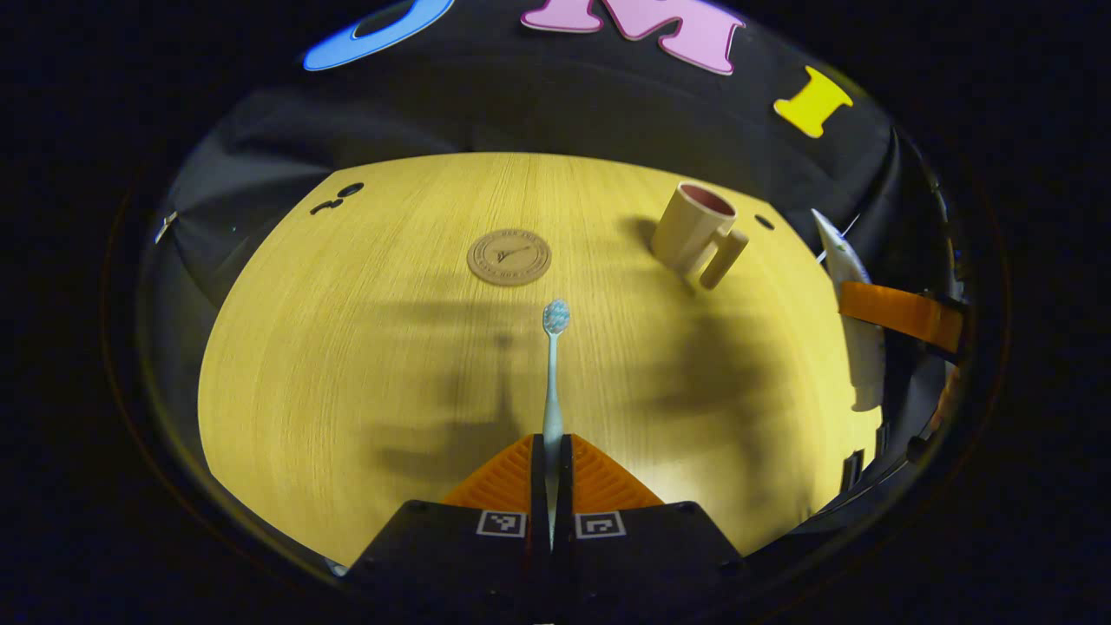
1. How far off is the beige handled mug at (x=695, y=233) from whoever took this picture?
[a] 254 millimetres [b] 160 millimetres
[a] 254 millimetres
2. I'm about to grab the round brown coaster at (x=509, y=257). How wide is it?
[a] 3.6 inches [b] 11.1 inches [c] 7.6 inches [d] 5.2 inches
[a] 3.6 inches
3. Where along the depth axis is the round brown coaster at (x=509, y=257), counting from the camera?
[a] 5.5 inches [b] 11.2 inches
[b] 11.2 inches
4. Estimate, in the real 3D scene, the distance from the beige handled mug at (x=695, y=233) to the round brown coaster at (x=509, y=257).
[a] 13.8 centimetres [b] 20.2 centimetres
[b] 20.2 centimetres
